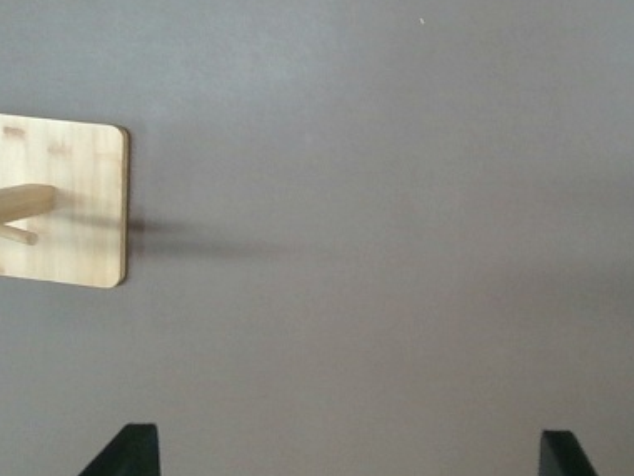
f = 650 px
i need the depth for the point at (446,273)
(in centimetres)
roughly 61.2cm
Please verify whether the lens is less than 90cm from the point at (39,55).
yes
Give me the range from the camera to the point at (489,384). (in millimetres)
roughly 625mm
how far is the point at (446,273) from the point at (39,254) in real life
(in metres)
roughly 0.396m
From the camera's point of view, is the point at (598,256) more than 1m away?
no
